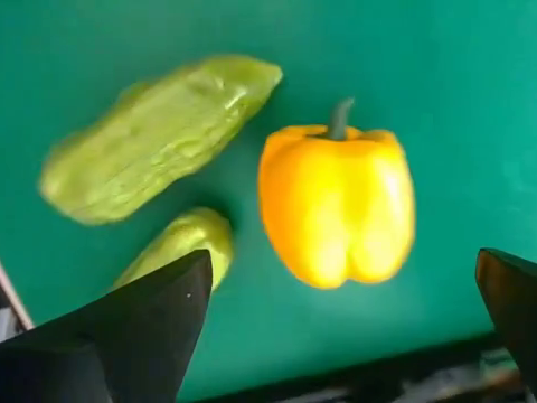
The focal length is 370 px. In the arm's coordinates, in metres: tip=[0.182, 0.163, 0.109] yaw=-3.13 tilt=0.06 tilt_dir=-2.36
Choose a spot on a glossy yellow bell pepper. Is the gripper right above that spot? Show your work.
Glossy yellow bell pepper: pixel (337, 207)
Spot straight below the gripper: (331, 206)
Error right in the picture ≈ 0.002 m
Error up in the picture ≈ -0.001 m
Picture right, in the arm's axes = (cos(yaw), sin(yaw)) = (cos(-3.13), sin(-3.13)) = (-1.000, -0.012)
Picture up, in the arm's axes = (-sin(yaw), cos(yaw)) = (0.012, -1.000)
Move = error right × picture right + error up × picture up = 0.002 × (-1.000, -0.012) + (-0.001) × (0.012, -1.000) = (-0.002, 0.001) m
Goal = tip + move = (0.182, 0.163) + (-0.002, 0.001) = (0.180, 0.164) m
Distance to move = √((-0.002)² + 0.001²) = 0.002 m
Lined up (within 0.02 m)? 0.002 < 0.02, so yes
